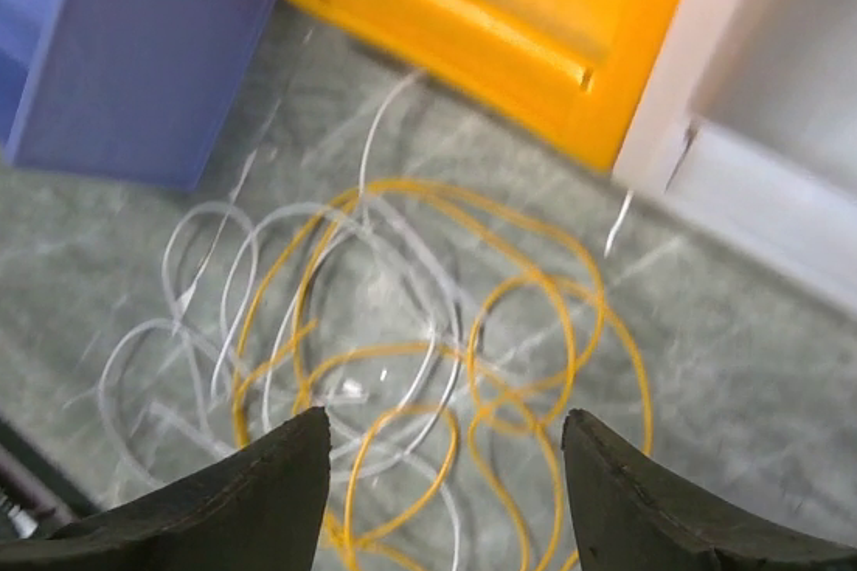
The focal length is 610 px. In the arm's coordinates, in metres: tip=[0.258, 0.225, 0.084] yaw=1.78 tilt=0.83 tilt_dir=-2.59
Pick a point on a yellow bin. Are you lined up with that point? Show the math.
Yellow bin: at (559, 53)
Spot straight below the gripper: (524, 380)
Gap right in the image ≈ 0.021 m
Gap up in the image ≈ 0.094 m
Image right, in the arm's axes = (cos(yaw), sin(yaw)) = (cos(1.78), sin(1.78)) = (-0.208, 0.978)
Image up, in the arm's axes = (-sin(yaw), cos(yaw)) = (-0.978, -0.208)
Move = gap right × image right + gap up × image up = 0.021 × (-0.208, 0.978) + 0.094 × (-0.978, -0.208) = (-0.096, 0.001) m
Goal = tip + move = (0.258, 0.225) + (-0.096, 0.001) = (0.162, 0.226) m
Distance to move = √((-0.096)² + 0.001²) = 0.096 m
Lined up (within 0.02 m)? 0.096 ≥ 0.02, so no
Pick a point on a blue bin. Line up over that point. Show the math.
Blue bin: at (90, 76)
Spot straight below the gripper: (524, 380)
Gap right in the image ≈ -0.118 m
Gap up in the image ≈ 0.098 m
Image right, in the arm's axes = (cos(yaw), sin(yaw)) = (cos(1.78), sin(1.78)) = (-0.208, 0.978)
Image up, in the arm's axes = (-sin(yaw), cos(yaw)) = (-0.978, -0.208)
Move = gap right × image right + gap up × image up = -0.118 × (-0.208, 0.978) + 0.098 × (-0.978, -0.208) = (-0.071, -0.136) m
Goal = tip + move = (0.258, 0.225) + (-0.071, -0.136) = (0.187, 0.089) m
Distance to move = √((-0.071)² + (-0.136)²) = 0.153 m
Lined up to begin with (within 0.02 m)? 0.153 ≥ 0.02, so no
